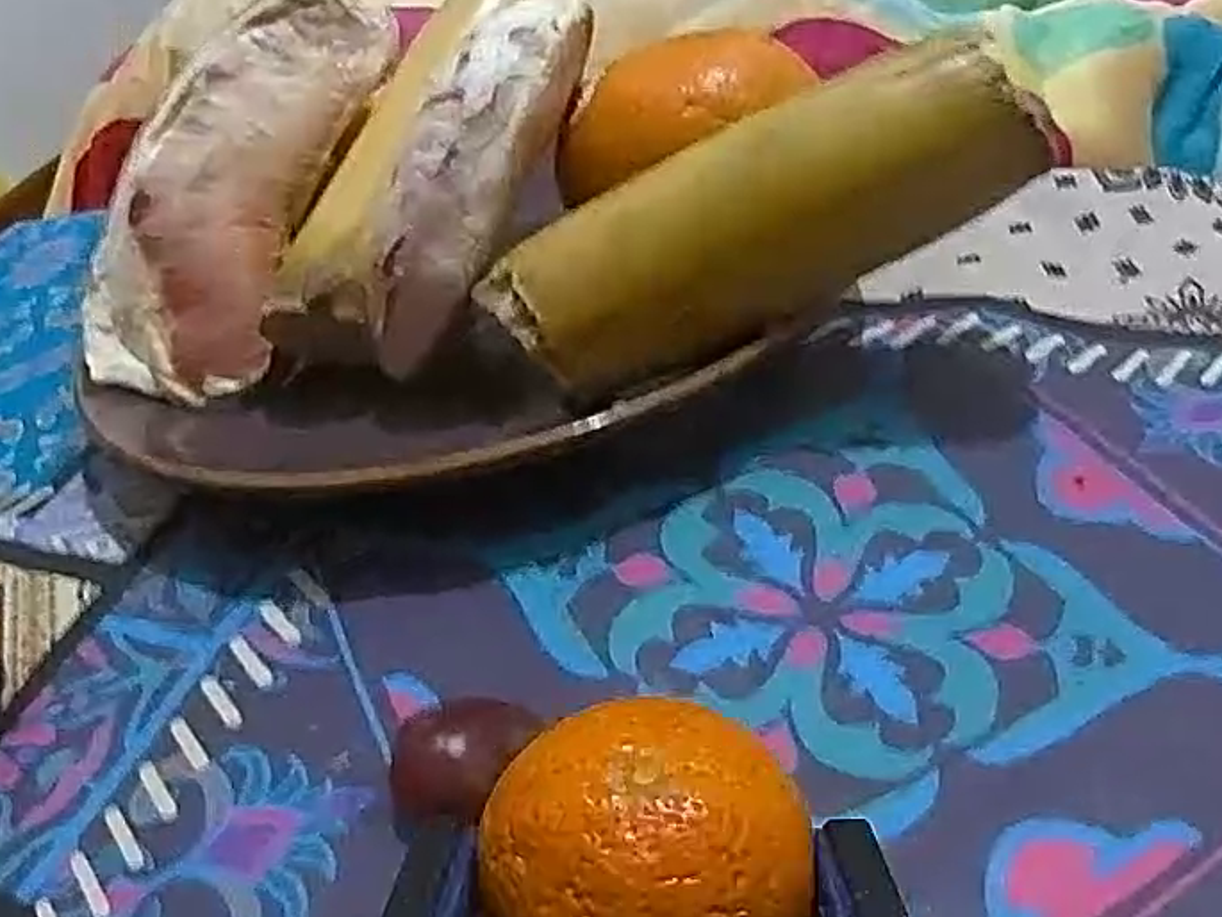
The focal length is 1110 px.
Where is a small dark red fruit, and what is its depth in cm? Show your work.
Location: (462, 759)
Endpoints: (407, 815), (491, 698)
Apparent size = sqrt((491 - 407)**2 + (815 - 698)**2) = 144 px
True size ~ 2.1 cm
Distance from the camera = focal length * true size / apparent size = 1110 * 2.1 / 144 = 16.2 cm
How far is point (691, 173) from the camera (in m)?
0.193
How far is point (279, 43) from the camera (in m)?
0.238
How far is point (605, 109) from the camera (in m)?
0.224
